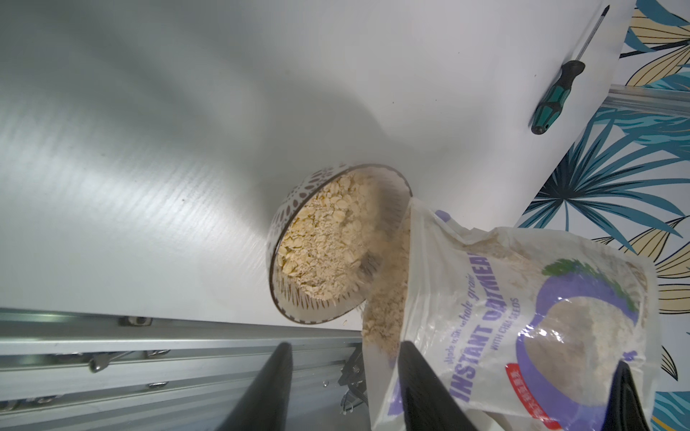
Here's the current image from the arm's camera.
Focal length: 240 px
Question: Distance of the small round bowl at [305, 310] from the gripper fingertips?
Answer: Around 3.1 in to the small round bowl at [305, 310].

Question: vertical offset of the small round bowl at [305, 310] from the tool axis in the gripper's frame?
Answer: The TCP, moving up or down in the gripper's own frame to center on the small round bowl at [305, 310], needs to go 1.7 in down.

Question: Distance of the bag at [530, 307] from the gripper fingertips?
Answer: Around 4.2 in to the bag at [530, 307].

